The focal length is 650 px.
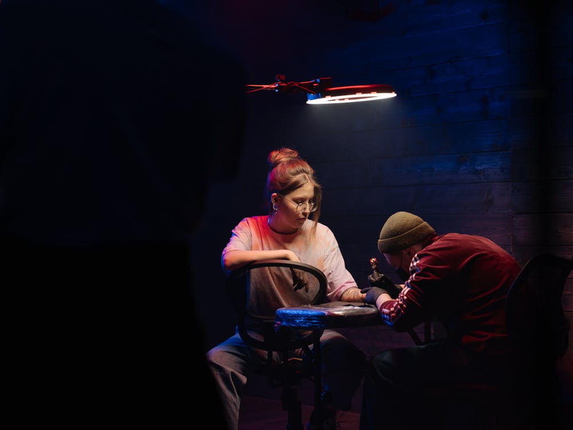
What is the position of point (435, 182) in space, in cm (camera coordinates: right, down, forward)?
(90, -20, 396)

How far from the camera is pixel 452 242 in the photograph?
8.04ft

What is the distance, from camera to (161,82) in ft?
2.54

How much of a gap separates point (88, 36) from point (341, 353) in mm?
2501

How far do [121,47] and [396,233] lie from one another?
215 cm

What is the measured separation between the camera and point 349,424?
396 centimetres

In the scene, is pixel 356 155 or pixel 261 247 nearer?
pixel 261 247

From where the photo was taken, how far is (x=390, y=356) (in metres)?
2.53

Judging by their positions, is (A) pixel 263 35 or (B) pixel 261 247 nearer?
(B) pixel 261 247

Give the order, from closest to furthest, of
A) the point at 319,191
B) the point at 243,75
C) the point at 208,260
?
the point at 243,75, the point at 319,191, the point at 208,260

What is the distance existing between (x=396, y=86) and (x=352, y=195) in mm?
741

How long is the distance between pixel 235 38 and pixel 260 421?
8.75 feet

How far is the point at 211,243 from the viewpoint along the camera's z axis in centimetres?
482

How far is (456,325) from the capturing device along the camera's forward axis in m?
2.42

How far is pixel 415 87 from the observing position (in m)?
4.02

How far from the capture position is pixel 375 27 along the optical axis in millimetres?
4149

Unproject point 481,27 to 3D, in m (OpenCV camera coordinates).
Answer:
(1.12, -1.08, 3.78)

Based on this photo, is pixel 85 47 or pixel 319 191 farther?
pixel 319 191

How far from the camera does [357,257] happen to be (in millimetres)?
4247

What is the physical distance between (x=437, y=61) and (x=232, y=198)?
1.71 meters

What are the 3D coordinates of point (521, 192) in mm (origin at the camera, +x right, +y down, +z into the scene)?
(1316, -127, 3666)

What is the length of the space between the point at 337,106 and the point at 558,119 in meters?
1.41

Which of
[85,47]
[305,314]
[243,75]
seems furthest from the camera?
[305,314]
